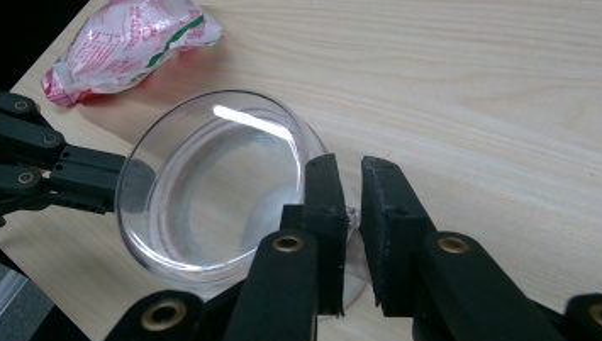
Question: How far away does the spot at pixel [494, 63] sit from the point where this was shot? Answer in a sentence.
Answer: The camera is separated from the spot at pixel [494, 63] by 23.2 cm.

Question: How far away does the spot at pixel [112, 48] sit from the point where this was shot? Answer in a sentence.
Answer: The camera is separated from the spot at pixel [112, 48] by 33.2 cm.

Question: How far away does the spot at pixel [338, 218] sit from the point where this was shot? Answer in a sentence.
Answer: The camera is separated from the spot at pixel [338, 218] by 7.6 cm.

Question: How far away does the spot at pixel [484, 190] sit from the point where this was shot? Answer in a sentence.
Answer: The camera is separated from the spot at pixel [484, 190] by 20.0 cm.

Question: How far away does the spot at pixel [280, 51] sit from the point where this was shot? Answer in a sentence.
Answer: The camera is separated from the spot at pixel [280, 51] by 31.1 cm.

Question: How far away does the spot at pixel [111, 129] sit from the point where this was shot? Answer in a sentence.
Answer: The camera is separated from the spot at pixel [111, 129] by 35.0 cm.

